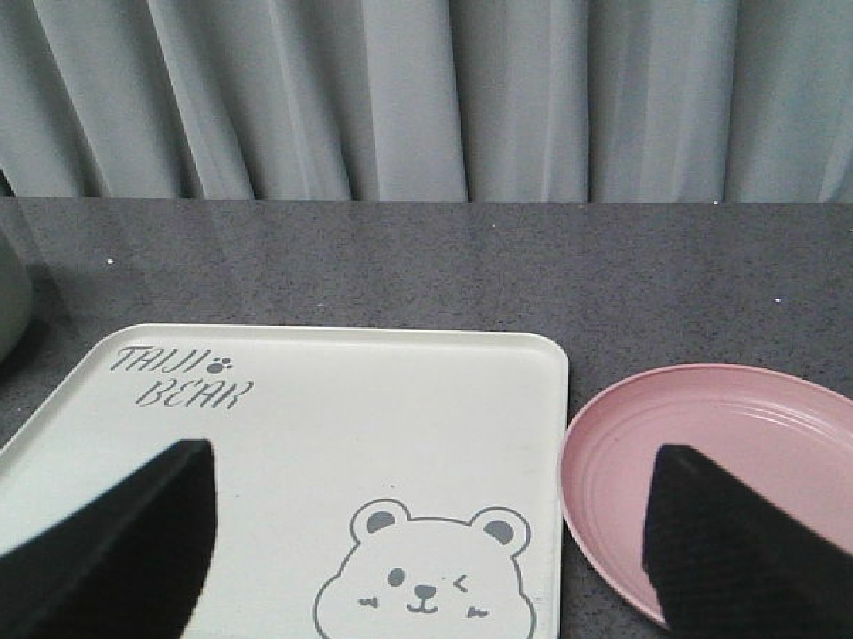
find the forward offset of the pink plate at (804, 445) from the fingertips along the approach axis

26.4 centimeters

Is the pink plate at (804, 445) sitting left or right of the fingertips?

right

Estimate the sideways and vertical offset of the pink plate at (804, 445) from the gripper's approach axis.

right 22.2 centimeters, down 15.2 centimeters

